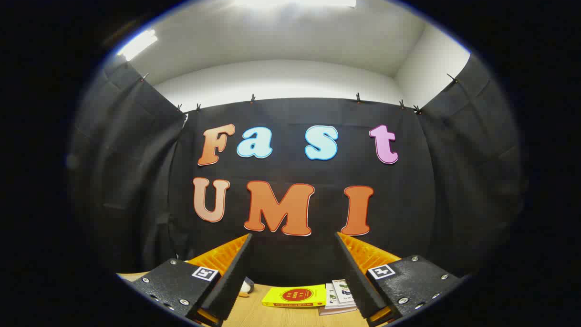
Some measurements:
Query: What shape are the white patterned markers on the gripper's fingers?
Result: The markers are square.
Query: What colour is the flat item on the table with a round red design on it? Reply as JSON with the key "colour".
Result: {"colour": "yellow"}
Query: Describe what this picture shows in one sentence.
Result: A fisheye view shows a two-fingered gripper in front of a dark cloth backdrop with large letters spelling "Fast UMI", with a few printed items on a table below.
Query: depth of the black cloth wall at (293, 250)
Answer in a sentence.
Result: Along the camera's viewing axis, the black cloth wall at (293, 250) is 68.1 centimeters out.
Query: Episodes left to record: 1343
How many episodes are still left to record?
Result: 1343 episodes
